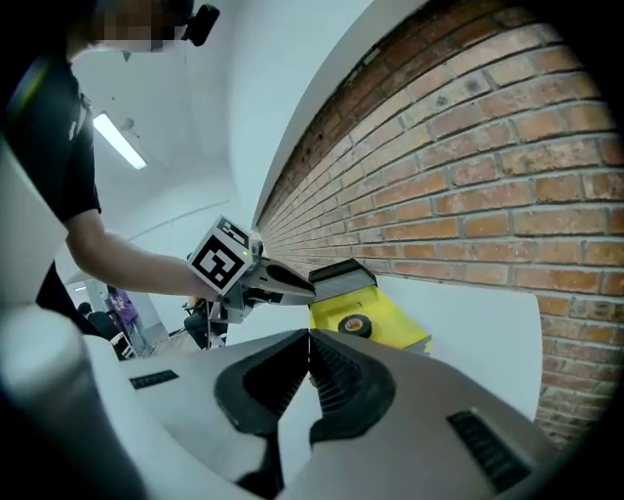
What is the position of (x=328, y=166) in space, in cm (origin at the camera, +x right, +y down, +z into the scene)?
(7.0, -37.1, 57.8)

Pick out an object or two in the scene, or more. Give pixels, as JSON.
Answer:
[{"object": "roll", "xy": [352, 325]}]

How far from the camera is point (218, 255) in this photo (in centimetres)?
15.7

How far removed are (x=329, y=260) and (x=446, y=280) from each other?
1.956 ft

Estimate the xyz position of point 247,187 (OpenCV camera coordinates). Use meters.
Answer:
(-0.759, -0.765, 1.571)

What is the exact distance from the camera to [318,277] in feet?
1.751

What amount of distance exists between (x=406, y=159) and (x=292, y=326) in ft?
1.859

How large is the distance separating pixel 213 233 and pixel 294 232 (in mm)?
1032

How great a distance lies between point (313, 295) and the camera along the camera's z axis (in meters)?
0.237

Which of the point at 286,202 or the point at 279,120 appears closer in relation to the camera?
the point at 279,120

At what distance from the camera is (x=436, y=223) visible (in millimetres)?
308

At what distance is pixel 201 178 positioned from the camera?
2.262 meters

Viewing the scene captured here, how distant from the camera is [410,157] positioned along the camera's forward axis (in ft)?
0.984

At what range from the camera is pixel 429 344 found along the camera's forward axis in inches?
6.40

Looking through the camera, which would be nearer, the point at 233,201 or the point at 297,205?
the point at 297,205

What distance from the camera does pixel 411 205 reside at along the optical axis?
352 mm

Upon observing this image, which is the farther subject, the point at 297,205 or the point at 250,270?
the point at 297,205

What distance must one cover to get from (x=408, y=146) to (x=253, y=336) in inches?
27.45
